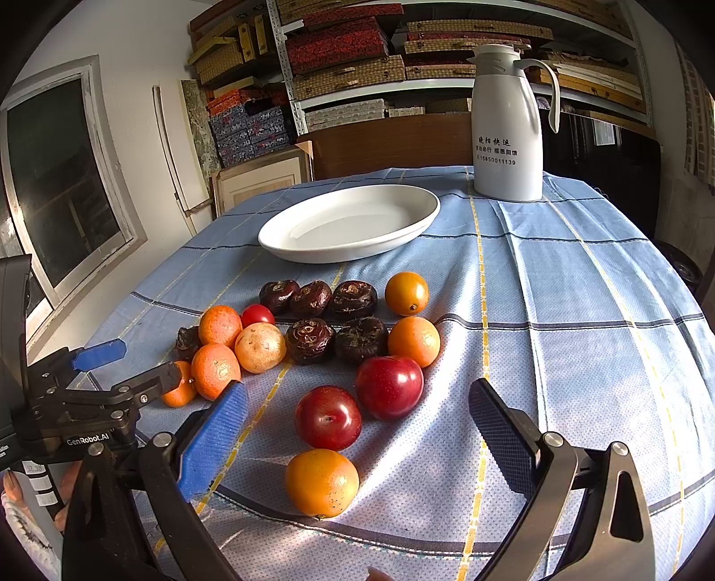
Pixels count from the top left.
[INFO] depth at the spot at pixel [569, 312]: 19.3 centimeters
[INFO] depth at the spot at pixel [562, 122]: 73.5 centimeters
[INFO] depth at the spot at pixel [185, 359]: 22.1 centimeters
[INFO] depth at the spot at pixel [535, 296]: 21.9 centimeters
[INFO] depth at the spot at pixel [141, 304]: 36.1 centimeters
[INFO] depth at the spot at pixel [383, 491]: 12.3 centimeters
